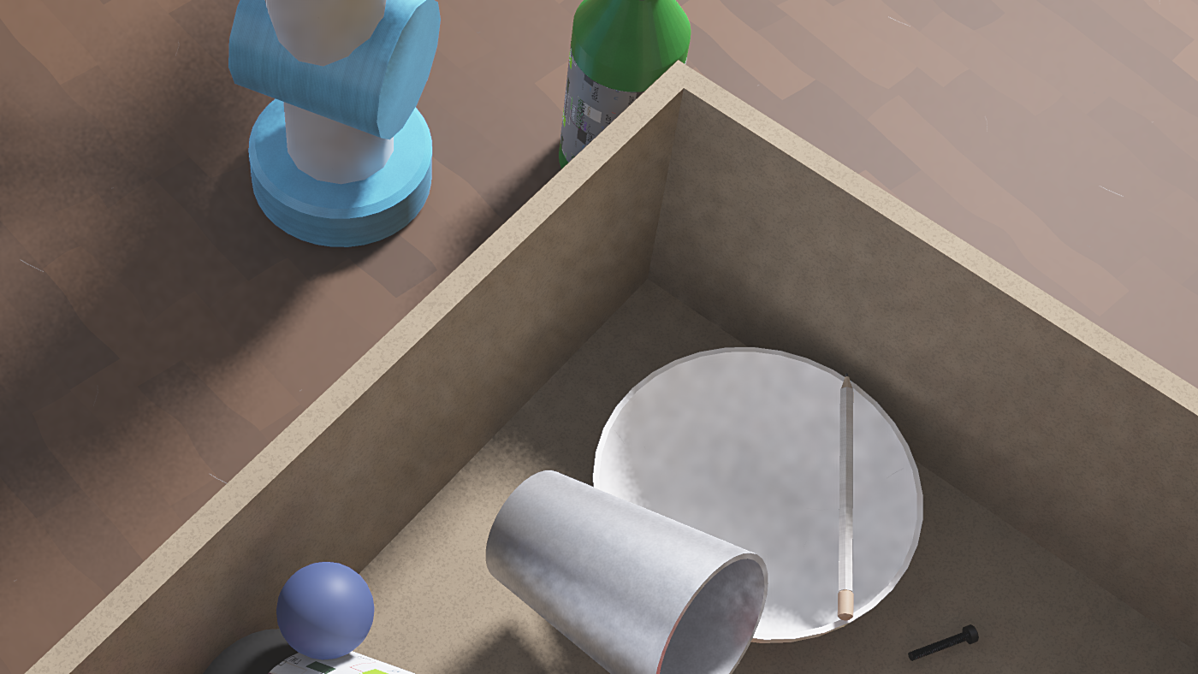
| more distant: the bolt @ 966,635 or the ball @ 325,611 | the bolt |
| the bowl @ 769,475 camera range | 100 cm |
| the cup @ 626,579/pixel 725,219 farther from lens | pixel 725,219 |
| distance the cup @ 626,579 to the ball @ 325,611 | 14 cm |
| viewer distance to pixel 703,325 | 105 cm |
| depth to pixel 337,230 | 105 cm |
